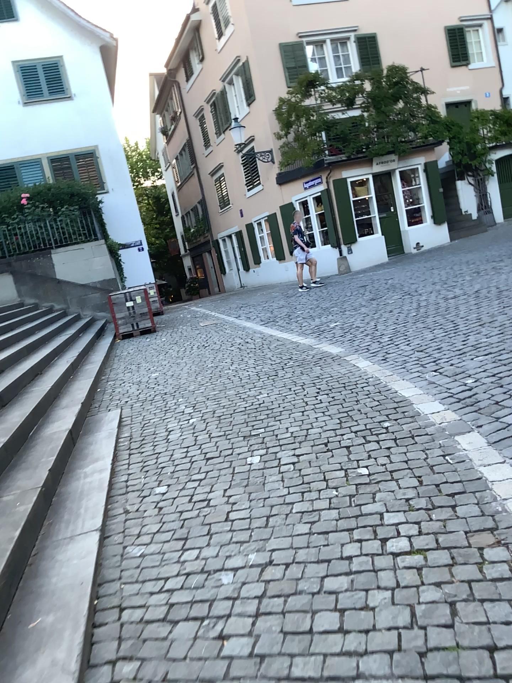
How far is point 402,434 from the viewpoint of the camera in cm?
342

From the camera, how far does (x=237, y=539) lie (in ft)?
8.40

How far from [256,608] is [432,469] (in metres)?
1.26

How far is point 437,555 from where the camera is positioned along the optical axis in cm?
215

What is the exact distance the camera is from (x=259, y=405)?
4629 mm

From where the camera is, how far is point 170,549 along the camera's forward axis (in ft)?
8.48

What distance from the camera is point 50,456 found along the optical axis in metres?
3.86

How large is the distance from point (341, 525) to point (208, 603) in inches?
27.0

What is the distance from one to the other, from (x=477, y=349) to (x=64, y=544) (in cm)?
361

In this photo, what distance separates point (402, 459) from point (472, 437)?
1.43ft

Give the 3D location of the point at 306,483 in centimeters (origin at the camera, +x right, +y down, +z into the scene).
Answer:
(28, 79, 302)

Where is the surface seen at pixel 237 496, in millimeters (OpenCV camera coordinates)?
(-92, 863, 3014)

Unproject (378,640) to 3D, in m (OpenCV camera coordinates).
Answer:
(0.39, 0.96, 1.77)

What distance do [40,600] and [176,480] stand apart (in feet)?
3.94

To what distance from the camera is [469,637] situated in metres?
1.71

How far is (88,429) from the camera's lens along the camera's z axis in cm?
469

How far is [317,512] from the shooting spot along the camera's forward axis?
2.67m
